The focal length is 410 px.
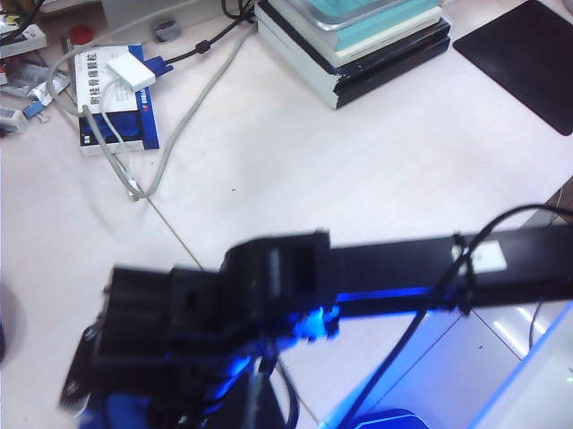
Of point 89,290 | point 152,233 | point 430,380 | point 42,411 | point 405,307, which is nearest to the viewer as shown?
point 405,307

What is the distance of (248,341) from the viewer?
0.784 feet

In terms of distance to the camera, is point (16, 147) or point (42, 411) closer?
point (42, 411)

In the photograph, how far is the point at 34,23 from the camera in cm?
58.8

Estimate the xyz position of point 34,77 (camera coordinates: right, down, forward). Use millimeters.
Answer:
(-377, -201, 591)

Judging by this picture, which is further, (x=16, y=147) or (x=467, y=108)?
(x=467, y=108)

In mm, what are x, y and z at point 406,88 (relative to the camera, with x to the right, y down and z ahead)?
(199, -224, 721)

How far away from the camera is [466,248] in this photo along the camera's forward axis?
240 mm

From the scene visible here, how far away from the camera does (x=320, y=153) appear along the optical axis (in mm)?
620

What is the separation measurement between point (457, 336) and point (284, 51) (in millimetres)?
1180

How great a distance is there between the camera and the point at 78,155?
552 mm

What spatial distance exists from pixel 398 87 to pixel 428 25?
12.5 centimetres

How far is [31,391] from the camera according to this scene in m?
0.411

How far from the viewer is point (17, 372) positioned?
41.7 cm

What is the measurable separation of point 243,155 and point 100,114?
202mm

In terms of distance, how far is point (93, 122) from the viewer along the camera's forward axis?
461 mm

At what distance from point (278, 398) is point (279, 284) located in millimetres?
270
